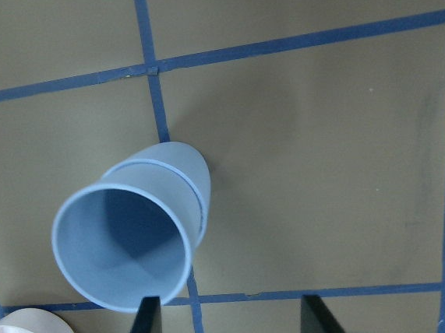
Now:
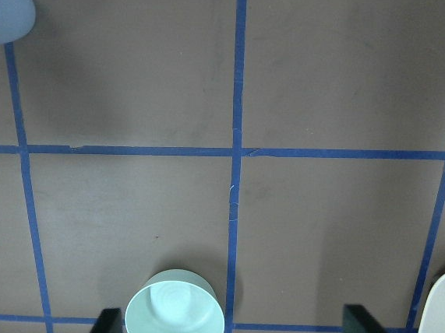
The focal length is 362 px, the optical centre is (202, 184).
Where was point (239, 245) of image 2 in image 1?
out of view
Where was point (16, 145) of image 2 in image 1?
[187, 296]
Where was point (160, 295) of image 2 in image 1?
out of view
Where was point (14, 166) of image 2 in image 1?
[186, 317]
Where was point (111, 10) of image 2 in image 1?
[292, 154]
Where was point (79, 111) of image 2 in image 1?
[255, 259]
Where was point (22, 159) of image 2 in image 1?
[193, 309]
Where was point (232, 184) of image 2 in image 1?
[441, 319]
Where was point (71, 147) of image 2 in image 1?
[246, 294]
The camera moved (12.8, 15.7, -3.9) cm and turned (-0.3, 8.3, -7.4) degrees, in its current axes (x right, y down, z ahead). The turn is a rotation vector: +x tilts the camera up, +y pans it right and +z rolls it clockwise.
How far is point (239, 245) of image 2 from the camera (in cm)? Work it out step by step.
In image 1: out of view, so can't triangulate
Estimated depth ~ 44.6 cm
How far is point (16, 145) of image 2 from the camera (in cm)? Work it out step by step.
In image 1: (187, 296)
Lens distortion: small
Corrected for the turn = (187, 296) rotated by (0.3, -8.3, 7.4) degrees = (119, 290)
Disparity in y = 290 - 145 = 145 px
Pixels from centre = 290 - 184 = 106 px
Depth = (focal length * move down - pixels from centre * move ahead) / disparity = (362 * 15.7 - 106 * (-3.9)) / 145 = (5683.4 - (-413.4)) / 145 = 6096.8 / 145 = 42.0 cm
